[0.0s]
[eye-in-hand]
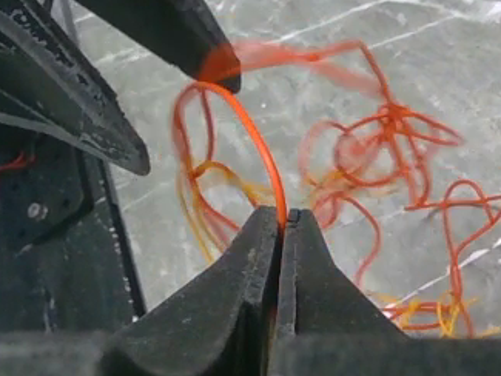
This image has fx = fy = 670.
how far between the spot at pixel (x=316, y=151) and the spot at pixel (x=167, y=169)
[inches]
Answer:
4.2 in
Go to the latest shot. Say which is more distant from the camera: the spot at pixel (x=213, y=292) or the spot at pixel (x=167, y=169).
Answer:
the spot at pixel (x=167, y=169)
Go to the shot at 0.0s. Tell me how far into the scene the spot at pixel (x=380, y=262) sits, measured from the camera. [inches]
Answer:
13.5 in
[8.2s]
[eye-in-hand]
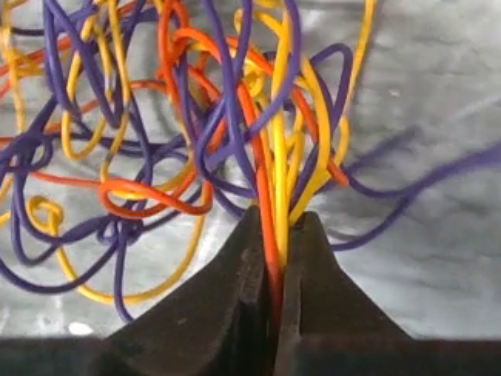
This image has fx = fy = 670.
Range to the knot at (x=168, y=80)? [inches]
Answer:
6.2 in
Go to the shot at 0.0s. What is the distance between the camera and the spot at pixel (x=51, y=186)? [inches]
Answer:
18.7 in
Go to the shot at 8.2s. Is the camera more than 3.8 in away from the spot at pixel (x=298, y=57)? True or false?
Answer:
true
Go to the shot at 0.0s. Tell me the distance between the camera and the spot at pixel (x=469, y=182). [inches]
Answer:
13.0 in
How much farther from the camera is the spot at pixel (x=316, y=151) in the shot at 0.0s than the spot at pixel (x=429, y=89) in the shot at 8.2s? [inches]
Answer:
9.3 in
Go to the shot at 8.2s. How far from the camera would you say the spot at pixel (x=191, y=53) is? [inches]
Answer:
6.3 in
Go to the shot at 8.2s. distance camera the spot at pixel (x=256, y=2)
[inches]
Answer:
6.2 in
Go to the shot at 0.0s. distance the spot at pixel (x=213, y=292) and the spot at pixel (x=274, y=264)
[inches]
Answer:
0.7 in
